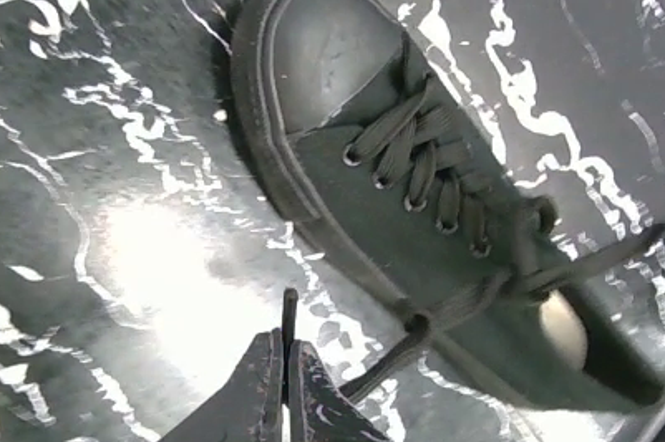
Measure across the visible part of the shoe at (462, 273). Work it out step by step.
Physical size ≈ 22.5 cm
Endpoints: (236, 102), (639, 407)
Apparent size = √((639 - 236)² + (407 - 102)²) = 505 px
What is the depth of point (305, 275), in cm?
29.7
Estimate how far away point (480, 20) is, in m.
0.331
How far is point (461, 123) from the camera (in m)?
0.273
